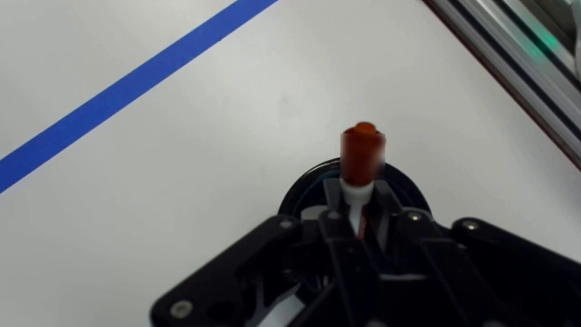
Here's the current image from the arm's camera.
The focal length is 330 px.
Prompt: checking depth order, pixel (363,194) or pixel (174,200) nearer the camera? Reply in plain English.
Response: Should be pixel (363,194).

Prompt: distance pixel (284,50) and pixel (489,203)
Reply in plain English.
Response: About 24.4 centimetres, straight-line.

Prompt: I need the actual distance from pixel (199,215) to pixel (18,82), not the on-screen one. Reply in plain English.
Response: My estimate is 19.4 centimetres.

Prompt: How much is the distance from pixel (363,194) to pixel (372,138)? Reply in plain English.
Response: That's roughly 2.9 centimetres.

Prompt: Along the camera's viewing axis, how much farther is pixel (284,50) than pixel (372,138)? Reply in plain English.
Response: Roughly 16.8 centimetres.

